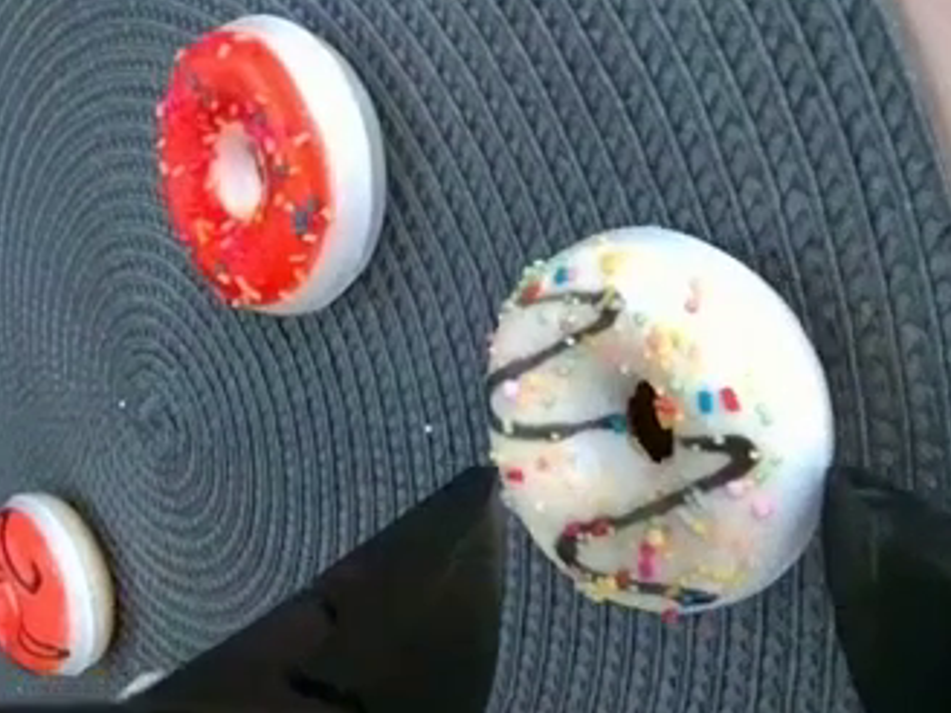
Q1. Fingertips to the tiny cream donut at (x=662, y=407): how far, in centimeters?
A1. The gap is 1.2 cm.

